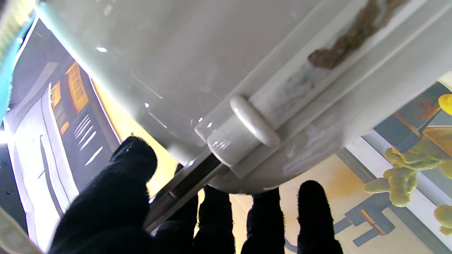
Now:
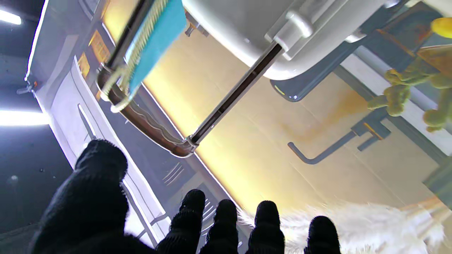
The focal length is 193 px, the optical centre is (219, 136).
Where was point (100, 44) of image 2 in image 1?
[75, 76]
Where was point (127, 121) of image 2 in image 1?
[87, 163]
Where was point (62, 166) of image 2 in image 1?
hidden
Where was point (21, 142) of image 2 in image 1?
out of view
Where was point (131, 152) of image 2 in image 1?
hidden
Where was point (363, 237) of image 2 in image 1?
out of view
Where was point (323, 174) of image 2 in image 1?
out of view
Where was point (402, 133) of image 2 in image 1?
[409, 230]
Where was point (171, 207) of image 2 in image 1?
out of view
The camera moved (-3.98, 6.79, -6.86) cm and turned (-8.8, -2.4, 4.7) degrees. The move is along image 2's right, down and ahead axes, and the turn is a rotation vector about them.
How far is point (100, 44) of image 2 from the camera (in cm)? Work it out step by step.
In image 1: (75, 76)
Lens distortion: small
With the camera's turn undone = (75, 76) rotated by (8.8, 2.4, -4.7) degrees = (74, 56)
Disparity in x = 74 − 100 = -26 px
Pixels from centre = 74 − 219 = -145 px
Depth = (focal length × move right − pixels from centre × move ahead) / disparity = (193 × (-3.98) − (-145) × (-6.86)) / (-26) = (-768.14 − 994.7) / (-26) = -1762.84 / (-26) = 67.8 cm
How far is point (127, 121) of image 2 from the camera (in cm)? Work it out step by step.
In image 1: (87, 163)
Lens distortion: small
With the camera's turn undone = (87, 163) rotated by (8.8, 2.4, -4.7) degrees = (102, 143)
Disparity in x = 102 − 127 = -25 px
Pixels from centre = 102 − 219 = -117 px
Depth = (focal length × move right − pixels from centre × move ahead) / disparity = (193 × (-3.98) − (-117) × (-6.86)) / (-25) = (-768.14 − 802.62) / (-25) = -1570.76 / (-25) = 62.8 cm
